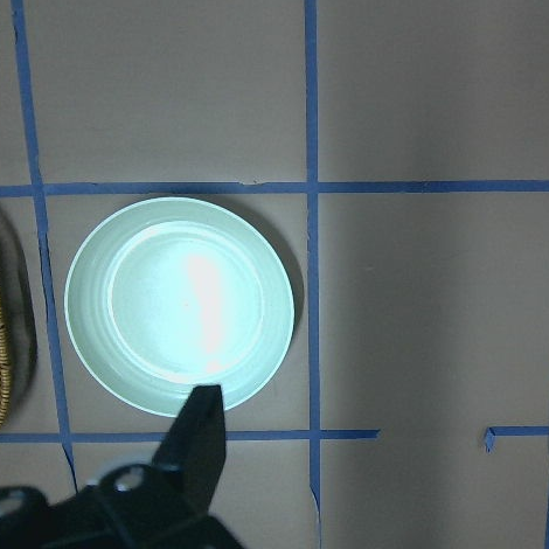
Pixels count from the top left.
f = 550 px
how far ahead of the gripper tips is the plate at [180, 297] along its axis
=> 0.326 m.
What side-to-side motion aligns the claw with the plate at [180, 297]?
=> Left: 0.169 m.
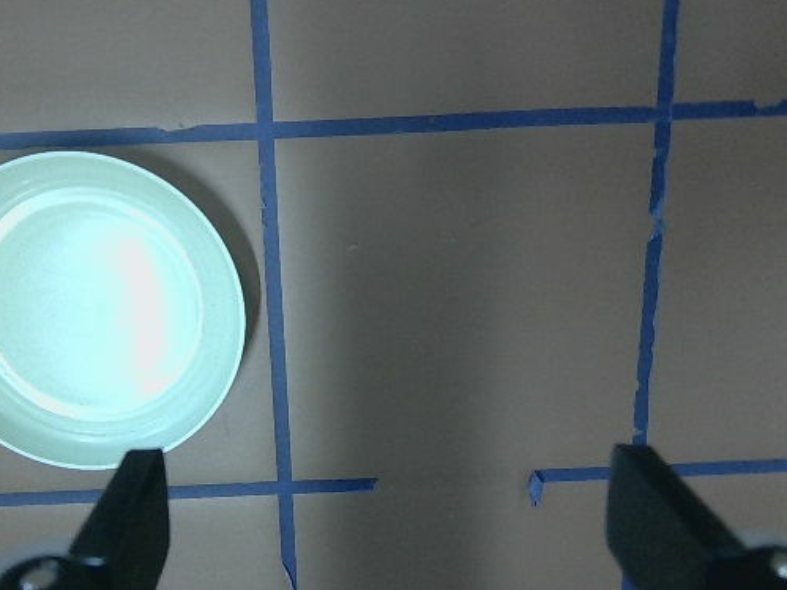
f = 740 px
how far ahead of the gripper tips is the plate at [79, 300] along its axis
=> 0.301 m.
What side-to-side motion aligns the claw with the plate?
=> Left: 0.177 m.
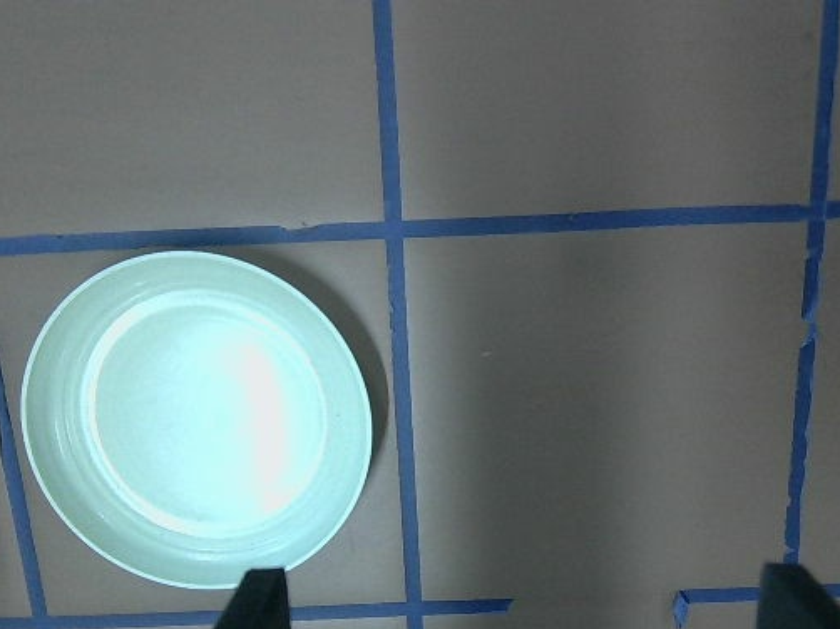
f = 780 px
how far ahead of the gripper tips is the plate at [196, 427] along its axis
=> 0.301 m.
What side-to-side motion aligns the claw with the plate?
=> Left: 0.178 m.
